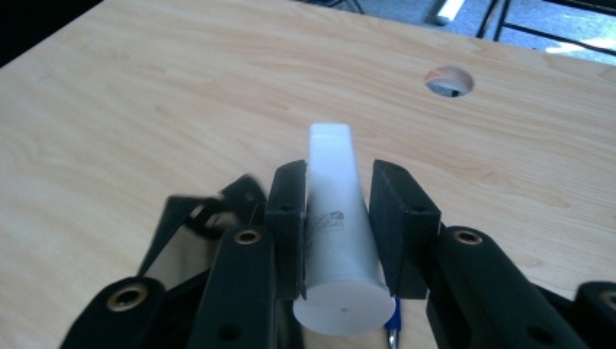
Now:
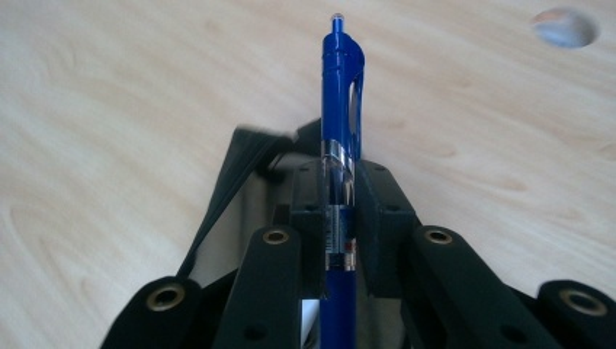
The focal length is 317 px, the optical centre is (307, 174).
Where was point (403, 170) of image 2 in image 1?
hidden
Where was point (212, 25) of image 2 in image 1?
[162, 108]
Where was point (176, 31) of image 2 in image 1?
[130, 117]
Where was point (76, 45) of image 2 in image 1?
[41, 138]
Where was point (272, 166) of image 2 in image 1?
[210, 224]
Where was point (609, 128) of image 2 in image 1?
[488, 159]
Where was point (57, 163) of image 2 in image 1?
[19, 245]
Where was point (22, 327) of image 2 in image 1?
out of view
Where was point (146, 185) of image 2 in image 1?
[101, 255]
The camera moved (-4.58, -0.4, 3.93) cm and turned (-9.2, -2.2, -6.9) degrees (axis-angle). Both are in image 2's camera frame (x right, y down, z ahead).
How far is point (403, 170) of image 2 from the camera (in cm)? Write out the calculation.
Same point in image 1: hidden, so can't triangulate
Depth by eye ≈ 22.6 cm
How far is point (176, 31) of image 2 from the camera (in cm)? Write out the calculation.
Same point in image 1: (130, 117)
Lens distortion: small
Without the rotation = (130, 117) rotated by (9.2, 2.2, 6.9) degrees = (149, 43)
Parallax in x = 149 − 176 = -27 px
Pixels from centre = 149 − 307 = -158 px
Depth = (focal length × move right − pixels from centre × move ahead) ÷ parallax = (317 × (-4.58) − (-158) × 3.93) ÷ (-27) = (-1451.86 − (-620.94)) ÷ (-27) = -830.92 ÷ (-27) = 30.8 cm
